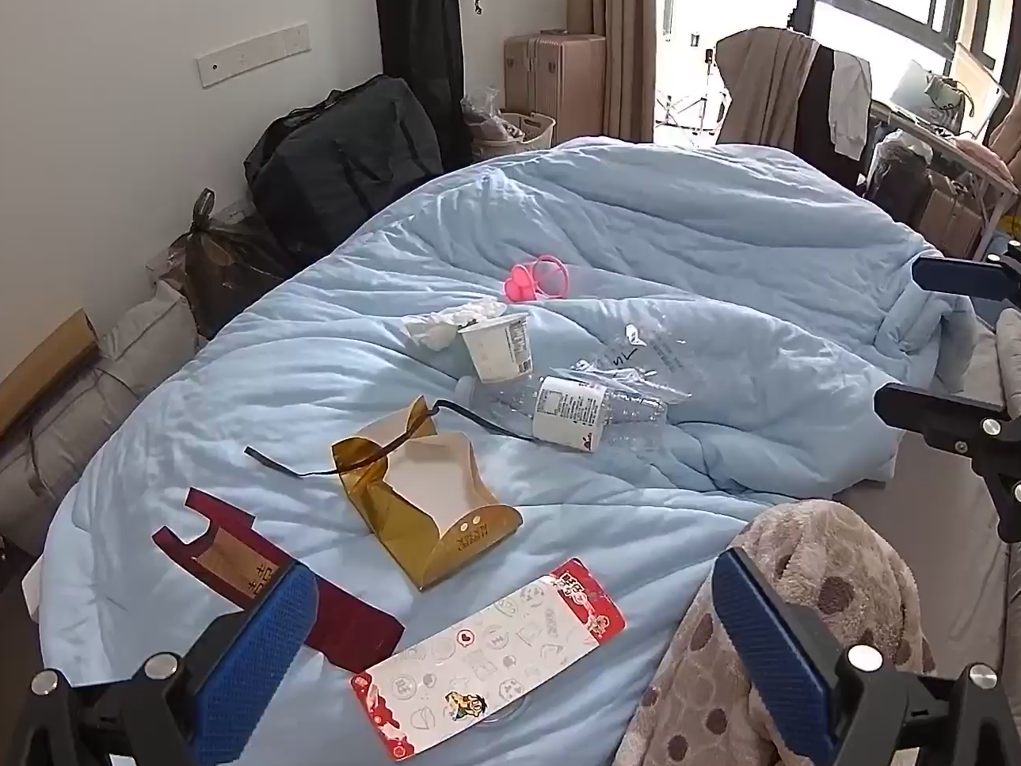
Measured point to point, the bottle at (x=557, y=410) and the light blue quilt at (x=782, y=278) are 394mm apart.
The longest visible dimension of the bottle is 215mm.
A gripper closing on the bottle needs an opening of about 60mm.
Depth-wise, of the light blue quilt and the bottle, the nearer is the bottle.
